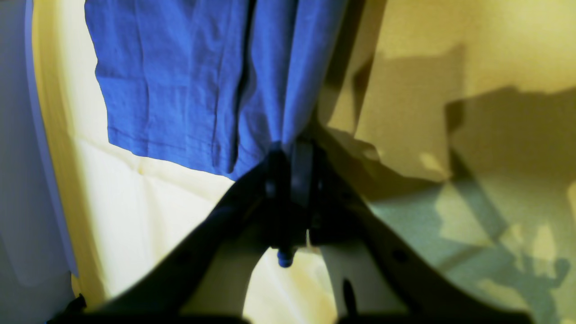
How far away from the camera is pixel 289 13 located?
0.370 ft

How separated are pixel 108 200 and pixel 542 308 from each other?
15.78 inches

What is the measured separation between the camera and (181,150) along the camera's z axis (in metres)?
0.20

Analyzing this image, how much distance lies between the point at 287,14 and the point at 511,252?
139mm

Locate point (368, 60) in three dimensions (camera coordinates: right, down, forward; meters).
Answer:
(0.033, -0.045, 0.106)

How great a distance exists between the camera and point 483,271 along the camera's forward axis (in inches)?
4.11

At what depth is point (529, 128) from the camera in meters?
0.08

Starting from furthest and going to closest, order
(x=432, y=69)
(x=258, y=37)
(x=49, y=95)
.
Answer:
(x=49, y=95) > (x=258, y=37) > (x=432, y=69)

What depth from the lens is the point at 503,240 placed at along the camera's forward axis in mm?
97

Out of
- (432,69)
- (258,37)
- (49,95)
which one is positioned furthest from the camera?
(49,95)

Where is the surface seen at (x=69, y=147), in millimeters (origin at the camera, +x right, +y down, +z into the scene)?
(-320, -24, 347)

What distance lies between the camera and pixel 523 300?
9.9 centimetres

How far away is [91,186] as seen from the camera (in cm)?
33.3

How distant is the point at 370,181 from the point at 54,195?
21.78 inches

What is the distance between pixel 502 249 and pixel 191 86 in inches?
7.55

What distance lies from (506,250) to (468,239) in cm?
1.3

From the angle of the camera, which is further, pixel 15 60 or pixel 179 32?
pixel 15 60

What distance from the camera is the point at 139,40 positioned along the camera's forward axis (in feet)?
0.63

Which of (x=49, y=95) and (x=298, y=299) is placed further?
(x=49, y=95)

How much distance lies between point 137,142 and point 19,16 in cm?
33.2

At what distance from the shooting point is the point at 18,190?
39.3 cm

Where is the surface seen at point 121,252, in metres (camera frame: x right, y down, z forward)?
(-0.233, 0.120, 0.331)
